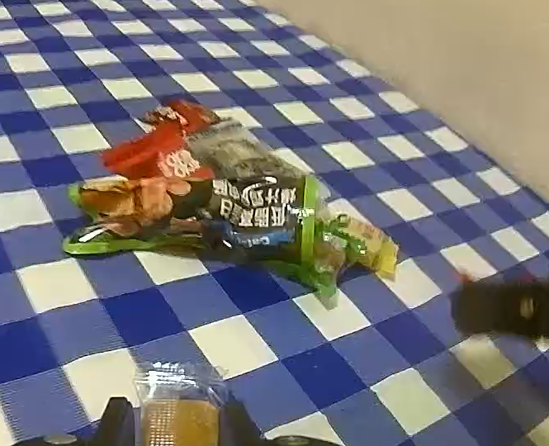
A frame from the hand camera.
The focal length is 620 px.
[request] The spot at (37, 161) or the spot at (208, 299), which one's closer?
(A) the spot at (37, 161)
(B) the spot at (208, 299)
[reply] B
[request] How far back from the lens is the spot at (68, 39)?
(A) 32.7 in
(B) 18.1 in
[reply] B
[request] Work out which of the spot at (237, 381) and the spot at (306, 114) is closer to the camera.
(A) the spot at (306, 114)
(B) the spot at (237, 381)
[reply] B
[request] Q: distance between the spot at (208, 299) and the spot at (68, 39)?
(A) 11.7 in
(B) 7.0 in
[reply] A
